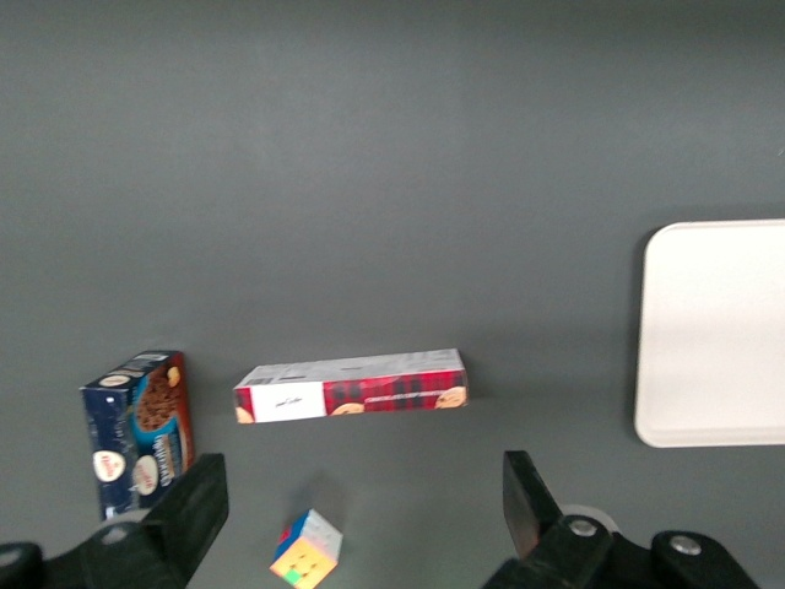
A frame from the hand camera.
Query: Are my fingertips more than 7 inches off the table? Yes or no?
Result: Yes.
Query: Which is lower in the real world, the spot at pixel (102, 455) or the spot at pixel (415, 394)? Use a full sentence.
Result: Of the spot at pixel (102, 455) and the spot at pixel (415, 394), the spot at pixel (415, 394) is lower.
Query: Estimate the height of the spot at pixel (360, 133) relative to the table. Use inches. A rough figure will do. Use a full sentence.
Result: The spot at pixel (360, 133) is 0 inches above the table.
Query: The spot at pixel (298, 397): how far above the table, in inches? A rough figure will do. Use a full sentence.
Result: Relative to the table, the height of the spot at pixel (298, 397) is 3 inches.
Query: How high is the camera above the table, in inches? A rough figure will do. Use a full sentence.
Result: The camera is 21 inches above the table.
